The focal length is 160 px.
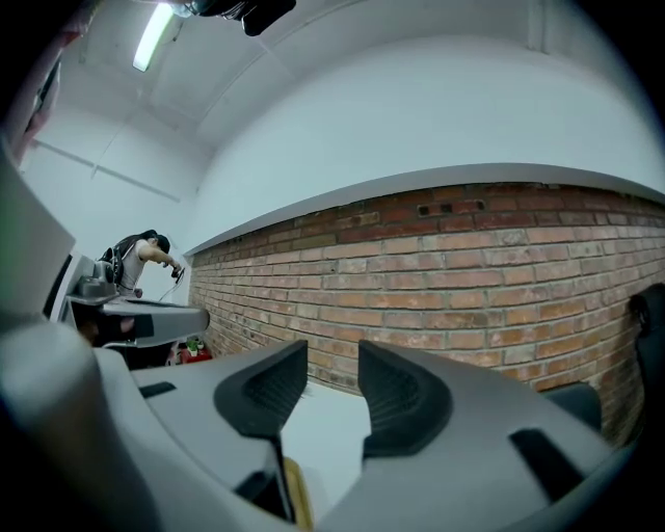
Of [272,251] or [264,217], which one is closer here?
[264,217]

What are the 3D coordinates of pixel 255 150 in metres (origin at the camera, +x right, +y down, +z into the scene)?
(-0.524, -0.767, 0.854)

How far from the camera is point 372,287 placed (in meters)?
0.493

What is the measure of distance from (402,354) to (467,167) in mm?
489

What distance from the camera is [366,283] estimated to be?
50.7 centimetres

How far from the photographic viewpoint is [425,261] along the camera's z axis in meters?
0.430

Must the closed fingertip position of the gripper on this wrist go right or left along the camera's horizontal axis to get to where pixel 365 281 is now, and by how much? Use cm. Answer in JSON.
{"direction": "right", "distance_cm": 11.3}

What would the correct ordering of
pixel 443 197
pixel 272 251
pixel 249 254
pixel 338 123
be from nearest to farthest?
1. pixel 443 197
2. pixel 338 123
3. pixel 272 251
4. pixel 249 254

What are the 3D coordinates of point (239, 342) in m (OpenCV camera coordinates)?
(-0.545, 0.456, 0.780)

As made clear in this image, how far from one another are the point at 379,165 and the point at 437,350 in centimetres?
55.6

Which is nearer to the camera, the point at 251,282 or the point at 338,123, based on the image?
the point at 338,123

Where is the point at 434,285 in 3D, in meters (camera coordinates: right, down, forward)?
(0.293, 0.061, 0.404)

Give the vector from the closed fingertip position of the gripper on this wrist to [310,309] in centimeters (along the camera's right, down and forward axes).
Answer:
(-8.2, 12.1, 48.4)

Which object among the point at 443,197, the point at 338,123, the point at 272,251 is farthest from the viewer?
the point at 272,251

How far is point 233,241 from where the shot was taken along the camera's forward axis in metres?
1.012

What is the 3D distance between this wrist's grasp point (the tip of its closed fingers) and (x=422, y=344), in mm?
423

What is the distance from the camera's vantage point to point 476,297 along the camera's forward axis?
13.40 inches

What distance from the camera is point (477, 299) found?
33.8 centimetres

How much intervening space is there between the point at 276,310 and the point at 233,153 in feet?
4.783

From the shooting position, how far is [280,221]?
0.780 m

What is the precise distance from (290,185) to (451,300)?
68.2 centimetres

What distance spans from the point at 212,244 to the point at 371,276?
1240mm

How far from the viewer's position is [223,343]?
0.869 meters

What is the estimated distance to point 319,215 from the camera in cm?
65.6

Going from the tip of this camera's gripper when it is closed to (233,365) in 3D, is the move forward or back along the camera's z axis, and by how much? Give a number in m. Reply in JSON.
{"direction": "back", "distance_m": 0.044}

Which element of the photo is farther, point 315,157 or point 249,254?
point 249,254

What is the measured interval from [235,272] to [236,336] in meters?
0.395
